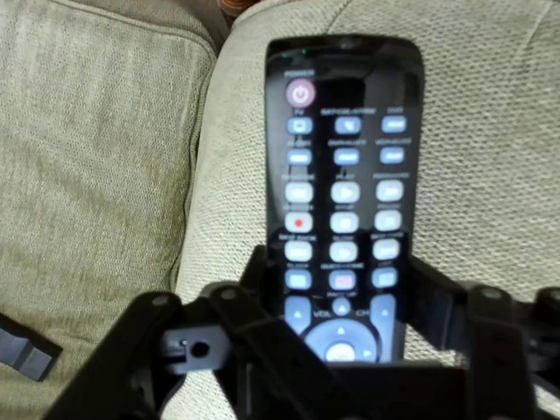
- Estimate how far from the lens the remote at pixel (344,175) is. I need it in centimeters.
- roughly 14 cm
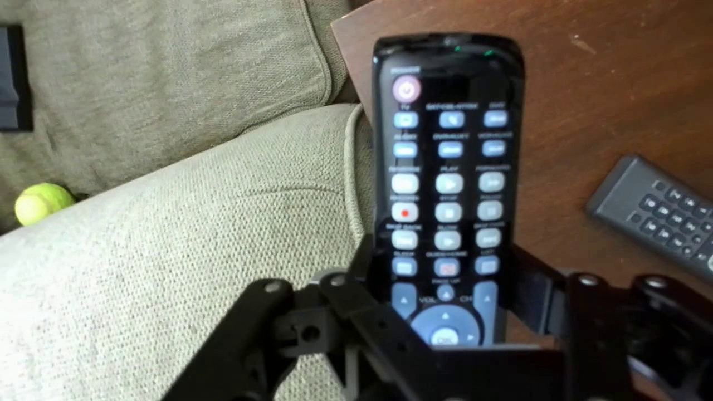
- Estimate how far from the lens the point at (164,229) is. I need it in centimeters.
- roughly 27 cm
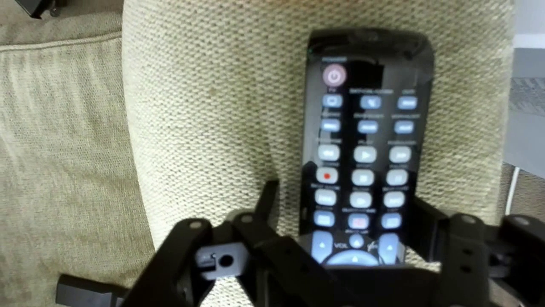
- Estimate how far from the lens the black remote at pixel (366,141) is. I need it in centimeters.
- roughly 13 cm
